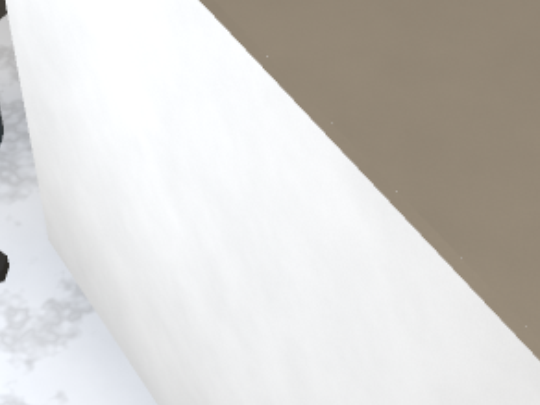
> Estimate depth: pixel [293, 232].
42.0 centimetres.
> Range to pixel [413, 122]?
37.4 centimetres.
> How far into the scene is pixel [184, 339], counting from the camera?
58.1 centimetres.
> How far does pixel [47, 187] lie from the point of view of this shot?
69.9 centimetres.
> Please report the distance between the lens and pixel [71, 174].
64.2 centimetres.
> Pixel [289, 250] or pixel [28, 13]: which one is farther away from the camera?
Pixel [28, 13].
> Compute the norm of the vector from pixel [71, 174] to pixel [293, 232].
24.7 centimetres.
